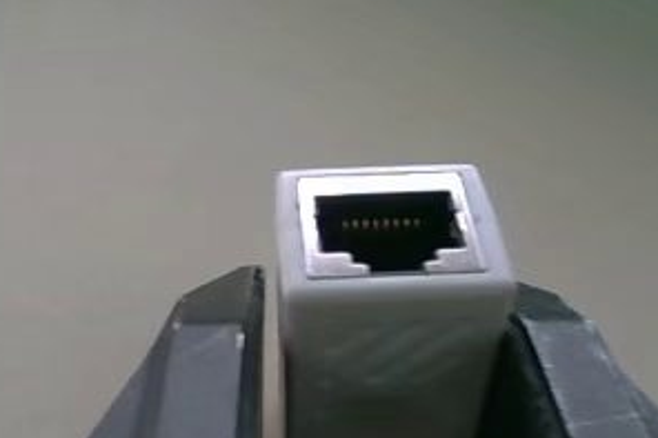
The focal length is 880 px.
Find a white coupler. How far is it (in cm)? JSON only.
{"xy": [390, 327], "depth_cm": 7.6}
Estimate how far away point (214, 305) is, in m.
0.08
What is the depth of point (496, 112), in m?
0.15
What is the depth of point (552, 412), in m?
0.07
